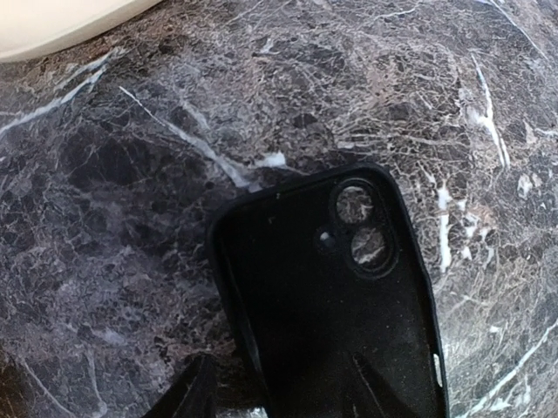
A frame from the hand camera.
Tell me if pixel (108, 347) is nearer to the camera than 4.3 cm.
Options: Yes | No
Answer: No
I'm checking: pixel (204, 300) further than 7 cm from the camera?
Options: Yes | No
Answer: Yes
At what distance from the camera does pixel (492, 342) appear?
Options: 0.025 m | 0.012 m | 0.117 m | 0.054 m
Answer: 0.117 m
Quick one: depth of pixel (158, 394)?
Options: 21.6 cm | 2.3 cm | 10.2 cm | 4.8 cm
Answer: 10.2 cm
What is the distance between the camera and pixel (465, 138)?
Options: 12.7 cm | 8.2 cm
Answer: 12.7 cm
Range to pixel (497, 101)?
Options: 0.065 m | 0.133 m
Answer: 0.133 m
